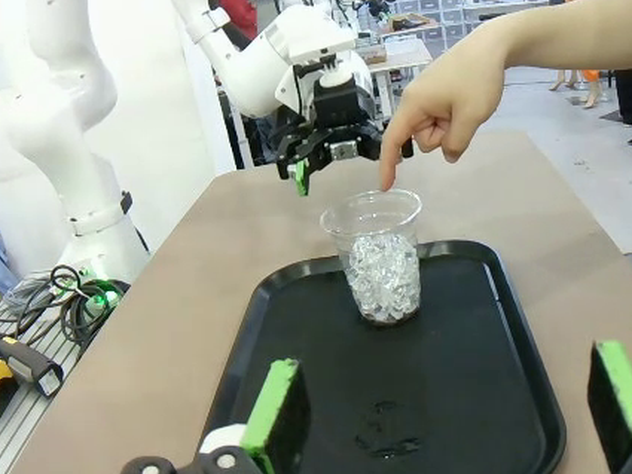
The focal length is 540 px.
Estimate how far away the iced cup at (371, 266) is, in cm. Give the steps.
True span ≈ 11.4 cm
Endpoints: (371, 192), (371, 321)
Apparent span = 321 - 192 = 129 px
Depth = focal length × true span / apparent span = 540 × 11.4 / 129 = 47.7 cm
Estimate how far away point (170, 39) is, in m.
1.770
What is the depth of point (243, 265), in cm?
64.0
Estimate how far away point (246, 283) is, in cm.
59.5
